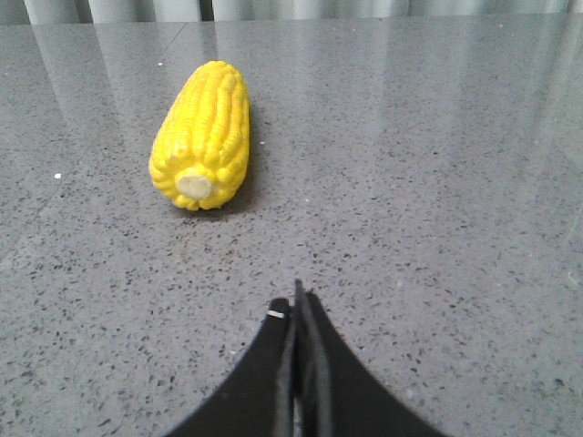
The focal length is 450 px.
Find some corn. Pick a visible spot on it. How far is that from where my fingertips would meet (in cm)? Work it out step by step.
Where the fingertips would meet: at (300, 331), depth ≈ 11.7 cm
Corn: at (203, 135), depth ≈ 22.6 cm
Forward = object depth − fingertip depth = 22.6 − 11.7 = 10.9 cm
Right of the fingertips ≈ -4.6 cm
Down from the fingertips ≈ -6.9 cm
Straight-line distance = √(forward² + right² + down²) = √(10.9² + (-4.6)² + (-6.9)²) = 13.7 cm
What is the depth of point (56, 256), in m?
0.218
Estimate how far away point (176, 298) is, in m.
0.193
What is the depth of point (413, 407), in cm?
15.1
